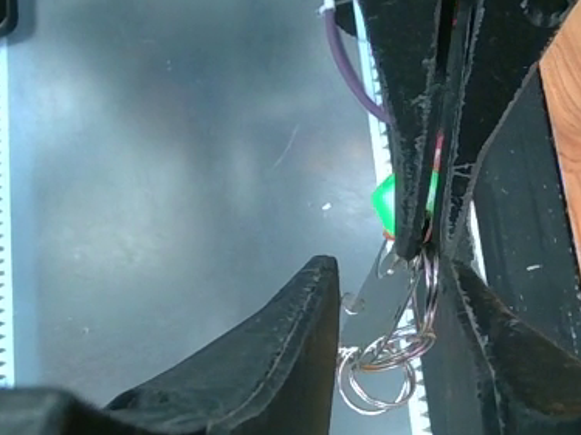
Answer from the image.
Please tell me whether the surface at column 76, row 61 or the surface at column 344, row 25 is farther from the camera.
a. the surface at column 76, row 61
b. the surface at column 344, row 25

a

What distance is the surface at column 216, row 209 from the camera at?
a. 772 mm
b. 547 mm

b

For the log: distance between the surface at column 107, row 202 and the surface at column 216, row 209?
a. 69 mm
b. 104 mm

b

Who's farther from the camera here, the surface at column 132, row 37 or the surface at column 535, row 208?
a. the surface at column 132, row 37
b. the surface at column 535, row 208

a

